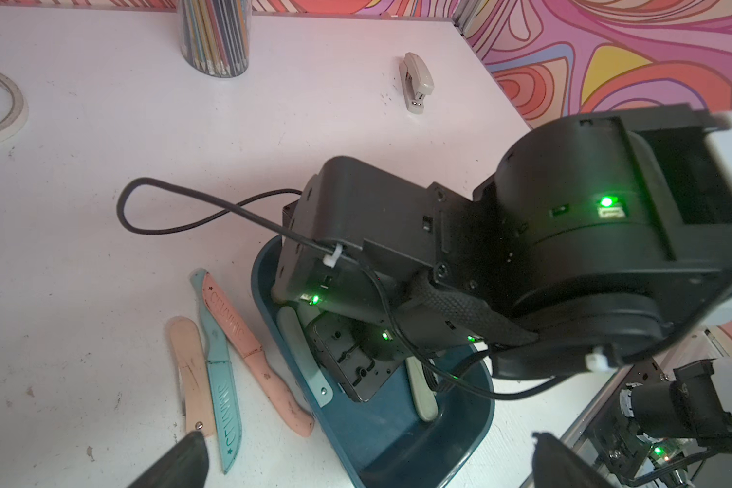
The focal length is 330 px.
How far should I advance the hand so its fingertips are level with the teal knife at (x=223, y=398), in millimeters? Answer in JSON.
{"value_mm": 139}
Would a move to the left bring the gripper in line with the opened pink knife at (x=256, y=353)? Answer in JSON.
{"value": true}
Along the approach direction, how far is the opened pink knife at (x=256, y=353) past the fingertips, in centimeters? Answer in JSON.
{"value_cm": 16.9}
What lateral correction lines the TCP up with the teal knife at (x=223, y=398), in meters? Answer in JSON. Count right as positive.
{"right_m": -0.120}
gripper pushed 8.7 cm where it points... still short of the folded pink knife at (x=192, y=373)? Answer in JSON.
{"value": true}
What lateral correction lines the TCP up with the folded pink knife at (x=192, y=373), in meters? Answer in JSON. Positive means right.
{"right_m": -0.146}
